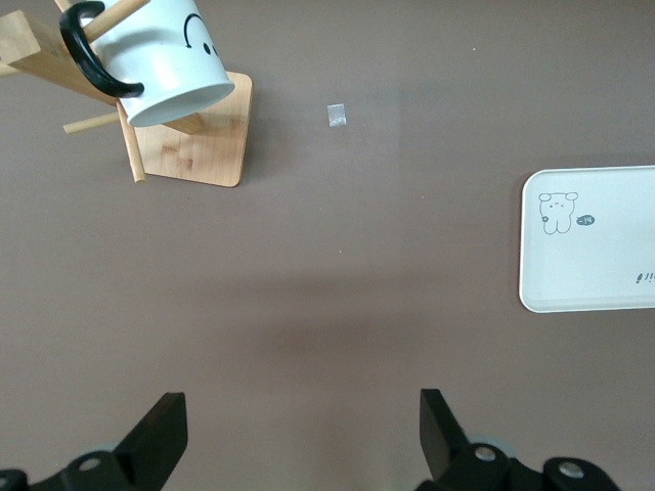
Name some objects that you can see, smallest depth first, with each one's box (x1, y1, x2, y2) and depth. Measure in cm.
white mug: [60, 0, 234, 127], 29.4 cm
wooden mug rack: [0, 0, 253, 187], 57.3 cm
white tray: [520, 166, 655, 313], 60.6 cm

